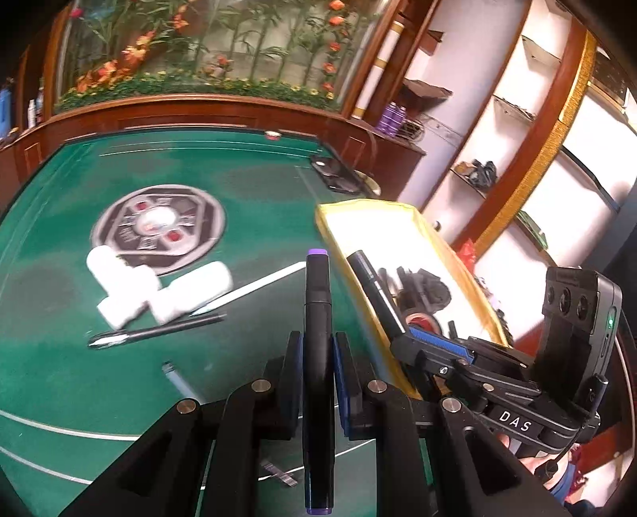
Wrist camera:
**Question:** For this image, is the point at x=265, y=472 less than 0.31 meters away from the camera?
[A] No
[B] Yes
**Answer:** B

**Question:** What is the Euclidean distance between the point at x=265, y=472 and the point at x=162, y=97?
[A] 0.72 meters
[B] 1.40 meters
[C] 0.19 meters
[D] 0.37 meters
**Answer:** B

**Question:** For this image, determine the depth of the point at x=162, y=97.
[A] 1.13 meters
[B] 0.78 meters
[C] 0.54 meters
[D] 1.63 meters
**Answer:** B

